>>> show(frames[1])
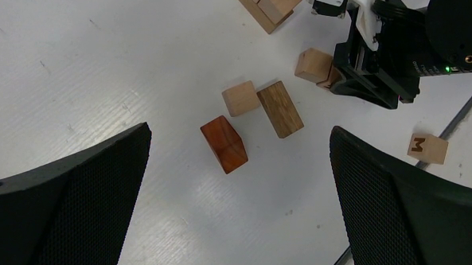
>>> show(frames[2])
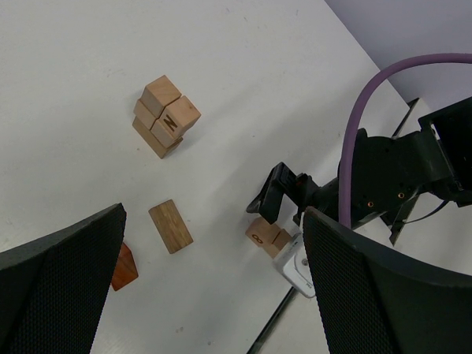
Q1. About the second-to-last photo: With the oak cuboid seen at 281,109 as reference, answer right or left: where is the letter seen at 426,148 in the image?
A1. right

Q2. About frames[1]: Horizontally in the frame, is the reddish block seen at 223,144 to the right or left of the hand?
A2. left

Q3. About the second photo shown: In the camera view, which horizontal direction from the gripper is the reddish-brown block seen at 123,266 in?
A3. left

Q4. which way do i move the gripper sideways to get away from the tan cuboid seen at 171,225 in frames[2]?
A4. right

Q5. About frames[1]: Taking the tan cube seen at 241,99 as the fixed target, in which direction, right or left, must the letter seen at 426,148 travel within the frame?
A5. left

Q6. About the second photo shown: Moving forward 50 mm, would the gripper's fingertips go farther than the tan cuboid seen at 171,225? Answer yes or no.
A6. no

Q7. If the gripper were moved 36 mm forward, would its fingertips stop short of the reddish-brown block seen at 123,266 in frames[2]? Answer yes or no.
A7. yes

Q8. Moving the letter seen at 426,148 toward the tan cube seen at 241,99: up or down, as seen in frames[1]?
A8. up

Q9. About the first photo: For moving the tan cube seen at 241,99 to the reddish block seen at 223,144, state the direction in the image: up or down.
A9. down

